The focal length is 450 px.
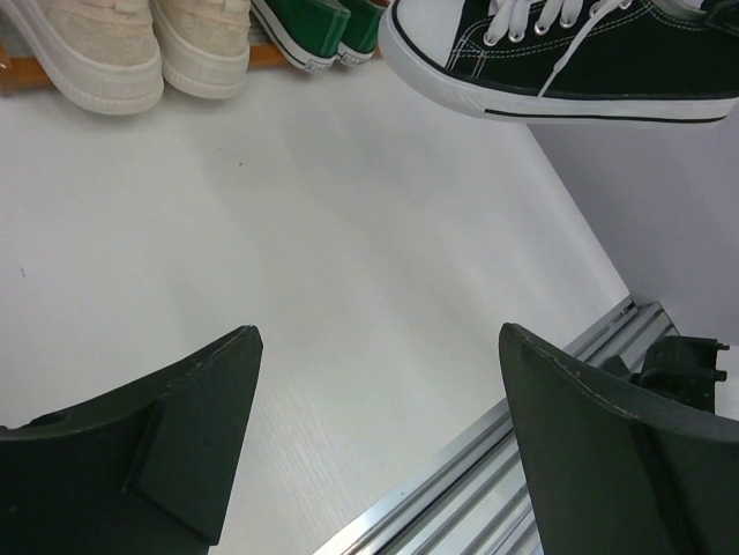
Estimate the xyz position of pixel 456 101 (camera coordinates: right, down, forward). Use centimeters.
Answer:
(5.7, -12.4, 31.4)

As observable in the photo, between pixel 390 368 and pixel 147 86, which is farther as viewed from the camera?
pixel 390 368

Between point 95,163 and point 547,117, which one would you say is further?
point 95,163

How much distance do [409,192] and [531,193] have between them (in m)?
0.253

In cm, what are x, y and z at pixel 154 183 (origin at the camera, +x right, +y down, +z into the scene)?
(-19.0, -8.2, 38.6)

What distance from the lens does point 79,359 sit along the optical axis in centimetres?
30.7

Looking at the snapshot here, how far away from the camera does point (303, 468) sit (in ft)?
1.175

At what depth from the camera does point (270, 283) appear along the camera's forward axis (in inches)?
15.98

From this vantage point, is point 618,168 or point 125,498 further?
point 618,168

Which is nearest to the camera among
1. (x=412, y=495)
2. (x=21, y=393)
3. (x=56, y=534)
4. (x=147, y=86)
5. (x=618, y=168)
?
(x=56, y=534)

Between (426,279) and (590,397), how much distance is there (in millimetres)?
427

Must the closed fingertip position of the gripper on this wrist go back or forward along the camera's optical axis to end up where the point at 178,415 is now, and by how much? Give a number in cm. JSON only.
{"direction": "back", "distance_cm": 6.0}

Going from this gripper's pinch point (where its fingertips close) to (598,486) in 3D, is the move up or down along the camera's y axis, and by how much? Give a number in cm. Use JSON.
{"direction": "down", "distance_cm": 1.8}

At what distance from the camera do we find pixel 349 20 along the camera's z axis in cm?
51.1

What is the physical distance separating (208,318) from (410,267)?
227 mm

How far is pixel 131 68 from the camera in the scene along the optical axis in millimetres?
336

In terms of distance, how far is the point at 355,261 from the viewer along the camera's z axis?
467 millimetres

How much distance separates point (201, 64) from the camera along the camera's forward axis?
38.7 cm

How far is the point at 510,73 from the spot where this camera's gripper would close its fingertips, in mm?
235

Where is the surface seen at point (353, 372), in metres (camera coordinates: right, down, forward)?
(-0.020, 0.087, 0.416)

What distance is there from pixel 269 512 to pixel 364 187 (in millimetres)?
338

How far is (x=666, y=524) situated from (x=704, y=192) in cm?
78.1

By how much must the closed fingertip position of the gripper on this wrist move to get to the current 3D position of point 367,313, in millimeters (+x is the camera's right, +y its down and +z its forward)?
(-9, 16, 300)

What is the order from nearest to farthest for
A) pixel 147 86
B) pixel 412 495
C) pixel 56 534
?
pixel 56 534
pixel 147 86
pixel 412 495

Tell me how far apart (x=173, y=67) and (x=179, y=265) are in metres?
0.175

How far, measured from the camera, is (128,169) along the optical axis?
0.378 m

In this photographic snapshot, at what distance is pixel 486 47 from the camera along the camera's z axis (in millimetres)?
300
